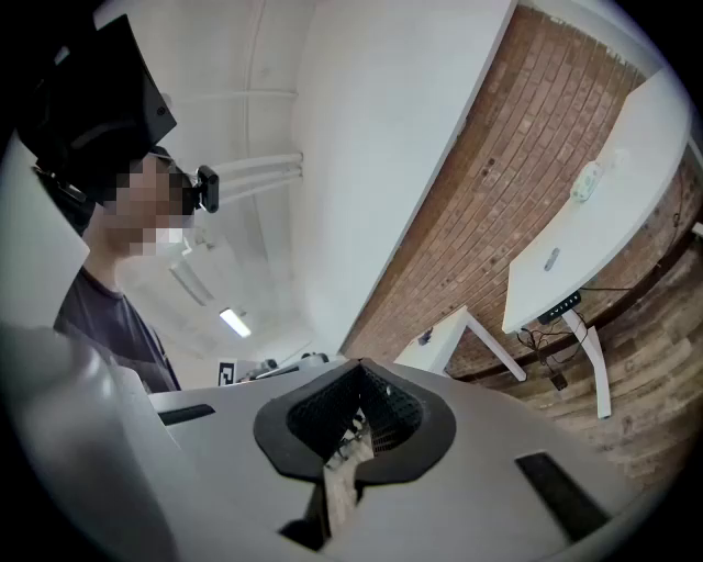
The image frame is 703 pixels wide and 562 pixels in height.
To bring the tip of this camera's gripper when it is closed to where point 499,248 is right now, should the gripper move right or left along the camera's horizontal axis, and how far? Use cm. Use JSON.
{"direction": "right", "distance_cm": 83.3}

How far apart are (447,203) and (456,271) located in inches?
18.11

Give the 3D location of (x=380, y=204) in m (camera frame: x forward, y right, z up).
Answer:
(1.108, 0.172, 0.524)

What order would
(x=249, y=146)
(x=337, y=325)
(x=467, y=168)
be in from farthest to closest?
(x=337, y=325)
(x=249, y=146)
(x=467, y=168)

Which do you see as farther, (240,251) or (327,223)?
(240,251)

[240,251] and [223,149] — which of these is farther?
[240,251]

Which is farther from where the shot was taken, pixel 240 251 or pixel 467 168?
pixel 240 251

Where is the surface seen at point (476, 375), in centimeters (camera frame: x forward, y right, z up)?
(122.3, 112.2, -91.1)

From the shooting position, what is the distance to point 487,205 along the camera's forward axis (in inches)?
28.84

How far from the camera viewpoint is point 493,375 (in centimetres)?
106.0

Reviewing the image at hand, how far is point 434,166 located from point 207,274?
2532 millimetres

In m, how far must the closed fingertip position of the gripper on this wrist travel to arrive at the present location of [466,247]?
1.11

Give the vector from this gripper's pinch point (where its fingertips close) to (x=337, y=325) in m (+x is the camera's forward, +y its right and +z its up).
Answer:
(2.664, -0.308, -0.748)

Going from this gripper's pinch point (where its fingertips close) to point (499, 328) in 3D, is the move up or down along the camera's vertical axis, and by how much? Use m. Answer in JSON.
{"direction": "down", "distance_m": 0.305}

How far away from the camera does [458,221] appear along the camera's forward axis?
0.90 meters

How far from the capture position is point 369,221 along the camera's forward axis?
1.26m

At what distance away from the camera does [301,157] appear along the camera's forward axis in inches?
58.13

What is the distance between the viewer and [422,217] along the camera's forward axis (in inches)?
41.91

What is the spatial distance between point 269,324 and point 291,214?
307.8 centimetres

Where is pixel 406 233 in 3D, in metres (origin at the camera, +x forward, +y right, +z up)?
(1.211, 0.386, 0.347)

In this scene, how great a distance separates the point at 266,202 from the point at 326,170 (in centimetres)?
109.1

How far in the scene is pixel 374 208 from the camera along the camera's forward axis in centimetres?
116.4

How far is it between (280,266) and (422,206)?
2.71m

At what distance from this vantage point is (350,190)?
123.6cm

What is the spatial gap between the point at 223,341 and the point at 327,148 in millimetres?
4296

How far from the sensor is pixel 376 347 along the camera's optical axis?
2426 mm

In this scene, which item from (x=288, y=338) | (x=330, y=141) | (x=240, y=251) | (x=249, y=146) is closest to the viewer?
(x=330, y=141)
